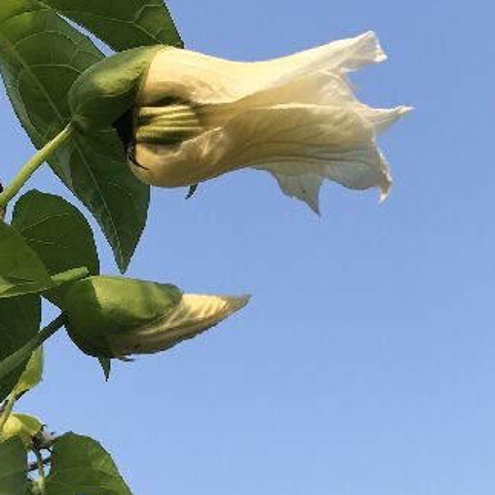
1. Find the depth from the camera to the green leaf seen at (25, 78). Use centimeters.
50.4 cm.
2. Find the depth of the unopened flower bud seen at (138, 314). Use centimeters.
47.6 cm.
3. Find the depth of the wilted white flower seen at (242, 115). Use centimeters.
45.9 cm.
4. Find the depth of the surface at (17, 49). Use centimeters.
50.0 cm.
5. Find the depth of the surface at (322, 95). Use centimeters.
45.8 cm.
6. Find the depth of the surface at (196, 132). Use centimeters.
46.0 cm.
